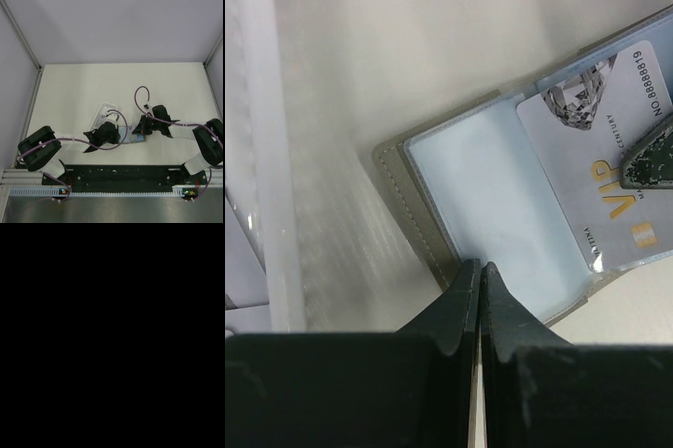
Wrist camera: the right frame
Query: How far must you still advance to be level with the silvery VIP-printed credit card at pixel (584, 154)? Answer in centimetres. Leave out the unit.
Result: 4.0
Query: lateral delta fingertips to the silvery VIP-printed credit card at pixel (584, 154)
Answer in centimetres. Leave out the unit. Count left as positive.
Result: -4.4
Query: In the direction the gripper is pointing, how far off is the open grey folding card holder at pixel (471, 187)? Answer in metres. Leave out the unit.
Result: 0.026
